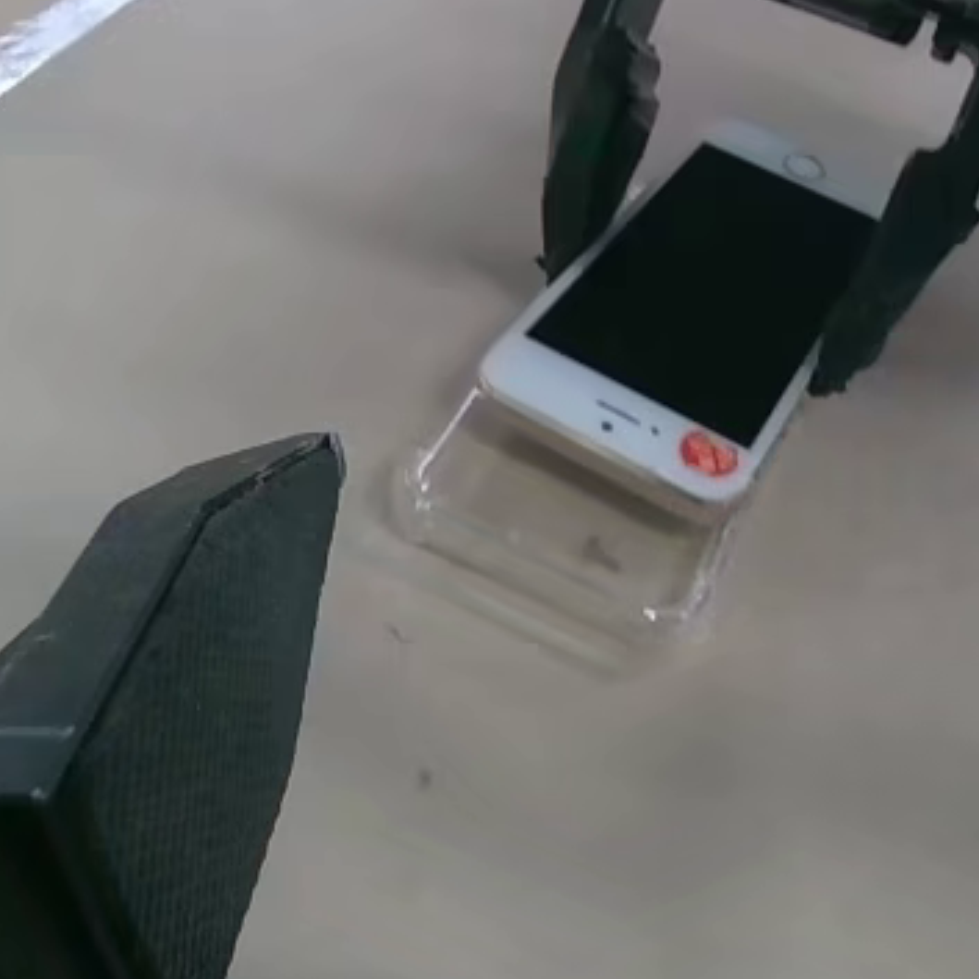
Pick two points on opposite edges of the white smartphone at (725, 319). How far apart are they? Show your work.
Actual size ≈ 5.3 cm
Endpoints: (598, 246), (812, 369)
Size in pixels = sqrt((812 - 598)^2 + (369 - 246)^2) = 247 px
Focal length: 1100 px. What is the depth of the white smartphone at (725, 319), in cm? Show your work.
Distance from the camera = focal length * actual size / size in pixels = 1100 * 5.3 / 247 = 23.6 cm
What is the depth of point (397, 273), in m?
0.236
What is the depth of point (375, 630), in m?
0.177
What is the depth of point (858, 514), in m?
0.212
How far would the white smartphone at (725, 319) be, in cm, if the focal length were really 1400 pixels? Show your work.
Distance from the camera = focal length * actual size / size in pixels = 1400 * 5.3 / 247 = 30.0 cm
